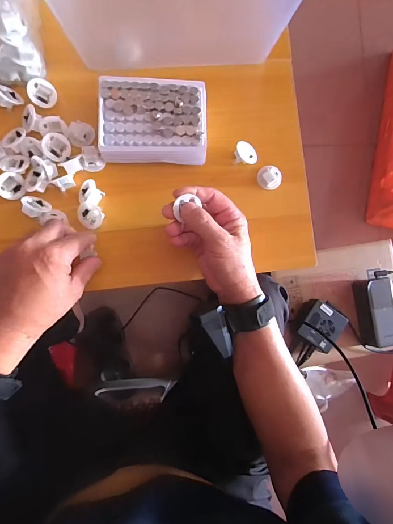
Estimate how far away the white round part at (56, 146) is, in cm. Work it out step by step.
Edge pixels: (56, 132), (56, 163)
True size ≈ 3.9 cm
Size in pixels = 163 - 132 = 31 px
Focal length ≈ 310 px
Distance from the camera = focal length × true size / size in pixels = 310 × 3.9 / 31 = 39.0 cm
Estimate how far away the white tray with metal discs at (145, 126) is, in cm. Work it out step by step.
Edge pixels: (98, 121), (206, 121)
True size ≈ 13.9 cm
Size in pixels = 206 - 98 = 108 px
Distance from the camera = focal length × true size / size in pixels = 310 × 13.9 / 108 = 39.9 cm
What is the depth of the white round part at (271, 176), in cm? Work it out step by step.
Edge pixels: (256, 178), (282, 178)
True size ≈ 3.5 cm
Size in pixels = 282 - 256 = 26 px
Distance from the camera = focal length × true size / size in pixels = 310 × 3.5 / 26 = 41.7 cm
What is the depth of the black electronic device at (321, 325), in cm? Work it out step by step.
Edge pixels: (299, 310), (338, 338)
True size ≈ 9.1 cm
Size in pixels = √((338 - 299)² + (338 - 310)²) = 48 px
Distance from the camera = focal length × true size / size in pixels = 310 × 9.1 / 48 = 58.8 cm
